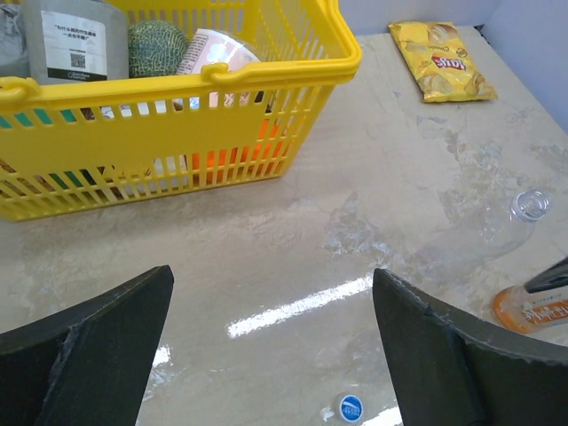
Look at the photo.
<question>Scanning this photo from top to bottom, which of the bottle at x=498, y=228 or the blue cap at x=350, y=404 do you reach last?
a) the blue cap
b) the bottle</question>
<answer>a</answer>
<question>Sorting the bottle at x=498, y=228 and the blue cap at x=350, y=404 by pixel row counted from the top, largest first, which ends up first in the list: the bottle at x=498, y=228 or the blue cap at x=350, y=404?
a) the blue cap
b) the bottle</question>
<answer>a</answer>
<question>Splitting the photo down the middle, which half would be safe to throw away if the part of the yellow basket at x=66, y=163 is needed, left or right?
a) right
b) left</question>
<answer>a</answer>
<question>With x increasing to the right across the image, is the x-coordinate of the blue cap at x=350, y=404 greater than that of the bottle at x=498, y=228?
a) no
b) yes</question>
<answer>a</answer>
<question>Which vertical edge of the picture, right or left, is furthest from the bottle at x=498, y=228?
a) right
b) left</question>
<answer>b</answer>
